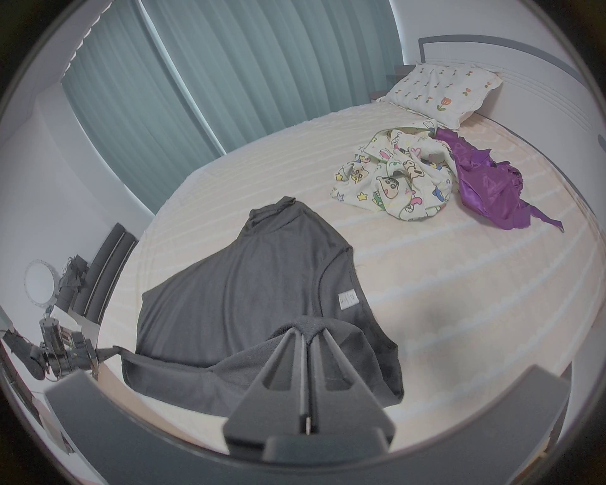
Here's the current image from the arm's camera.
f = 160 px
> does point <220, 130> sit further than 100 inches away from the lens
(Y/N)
N
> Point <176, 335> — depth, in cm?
27.1 centimetres
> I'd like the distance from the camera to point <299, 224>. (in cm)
34.2 centimetres
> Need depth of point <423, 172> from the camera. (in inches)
9.1 inches
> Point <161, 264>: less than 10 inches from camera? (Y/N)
N
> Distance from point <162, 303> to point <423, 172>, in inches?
26.2 inches
